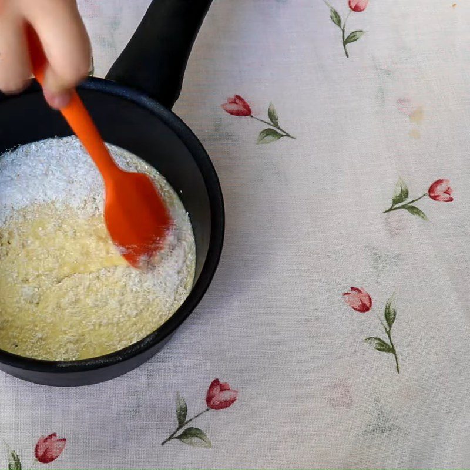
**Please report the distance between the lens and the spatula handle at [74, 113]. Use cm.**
40.2 centimetres

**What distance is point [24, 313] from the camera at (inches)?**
18.3 inches

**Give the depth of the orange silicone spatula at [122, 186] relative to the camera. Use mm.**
463 millimetres

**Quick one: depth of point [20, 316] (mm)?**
463 millimetres

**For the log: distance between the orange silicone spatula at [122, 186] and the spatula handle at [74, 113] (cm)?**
7.0 centimetres

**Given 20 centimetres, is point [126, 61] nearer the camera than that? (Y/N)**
N

